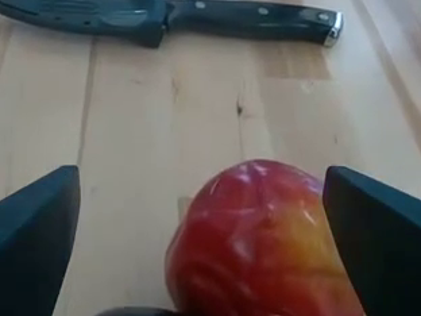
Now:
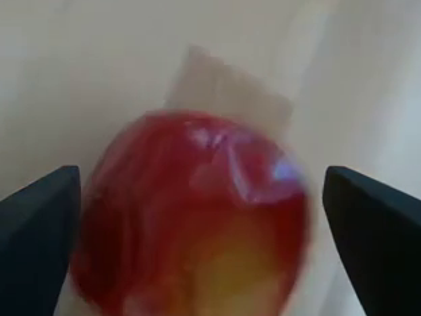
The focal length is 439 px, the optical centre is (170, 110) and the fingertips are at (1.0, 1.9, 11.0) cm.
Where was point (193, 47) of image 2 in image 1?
[181, 198]
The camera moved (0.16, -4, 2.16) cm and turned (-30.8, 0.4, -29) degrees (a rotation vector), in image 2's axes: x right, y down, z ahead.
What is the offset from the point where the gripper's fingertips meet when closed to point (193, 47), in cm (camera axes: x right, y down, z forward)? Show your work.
Match in image 1: (181, 198)
Lens distortion: small
With the camera's turn undone = (181, 198) rotated by (30.8, -0.4, 29) degrees = (194, -41)
Disparity in y = -41 - 47 = -88 px
Pixels from centre = -41 - 110 = -151 px
Depth = (focal length * move down - pixels from centre * move ahead) / disparity = (439 * (-4) - (-151) * 2.16) / (-88) = (-1756 - (-326.16)) / (-88) = -1429.84 / (-88) = 16.2 cm
Right of the camera = (x - centre x) * depth / focal length = (193 - 170) * 16.2 / 439 = 0.8 cm
Down from the camera = (y - centre y) * depth / focal length = (47 - 110) * 16.2 / 439 = -2.3 cm
Offset = (right, down, depth) - fingertips = (0.8, -2.3, 16.2) - (1.0, 1.9, 11.0) = (-0.2, -4.2, 5.2) cm
Between the fingers? no
